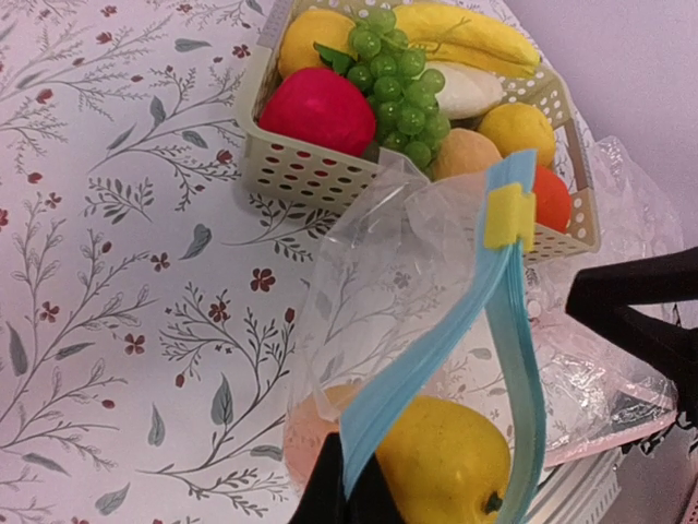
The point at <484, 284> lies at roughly 0.077 m from the camera.
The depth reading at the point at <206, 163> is 0.246 m.
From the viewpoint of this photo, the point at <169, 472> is 0.185 m away.
